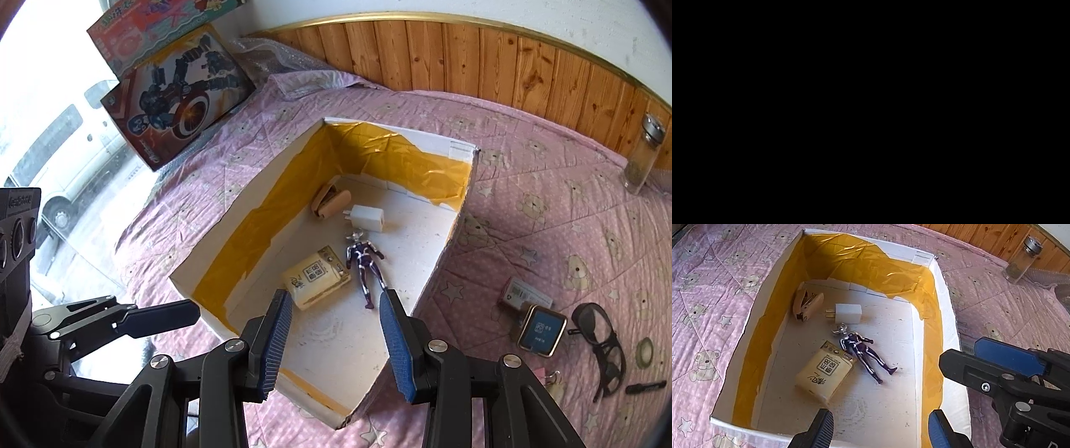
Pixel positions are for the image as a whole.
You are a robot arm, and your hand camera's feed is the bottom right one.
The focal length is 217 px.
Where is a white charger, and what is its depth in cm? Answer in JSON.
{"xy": [848, 313], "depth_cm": 33.7}
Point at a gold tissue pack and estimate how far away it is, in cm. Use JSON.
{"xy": [824, 372], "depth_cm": 27.7}
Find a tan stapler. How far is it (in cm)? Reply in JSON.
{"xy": [806, 301], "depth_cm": 34.6}
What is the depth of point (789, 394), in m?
0.276
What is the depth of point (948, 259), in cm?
57.5
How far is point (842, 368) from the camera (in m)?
0.287
